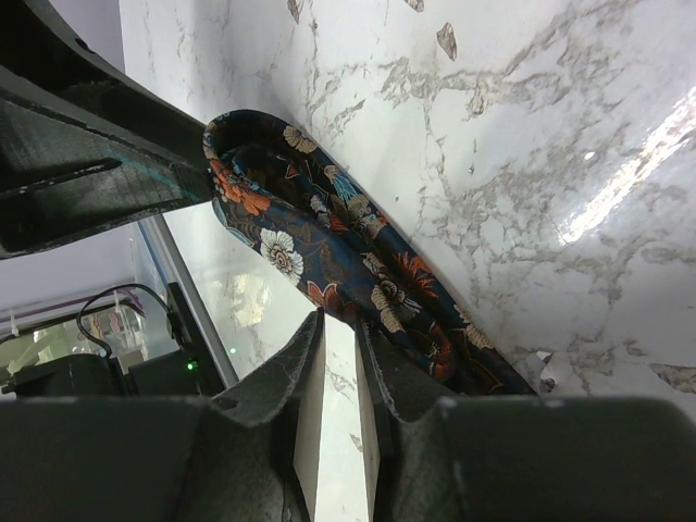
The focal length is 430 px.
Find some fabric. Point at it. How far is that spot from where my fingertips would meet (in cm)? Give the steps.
Where the fingertips would meet: at (340, 321), depth ≈ 14.9 cm
Fabric: at (284, 200), depth ≈ 17.2 cm
Forward = object depth − fingertip depth = 17.2 − 14.9 = 2.3 cm
Right of the fingertips ≈ -2.3 cm
Down from the fingertips ≈ -4.6 cm
Total distance = √(forward² + right² + down²) = √(2.3² + (-2.3)² + (-4.6)²) = 5.6 cm
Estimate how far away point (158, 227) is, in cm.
46.6
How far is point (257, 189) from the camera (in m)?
0.16
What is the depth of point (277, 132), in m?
0.18
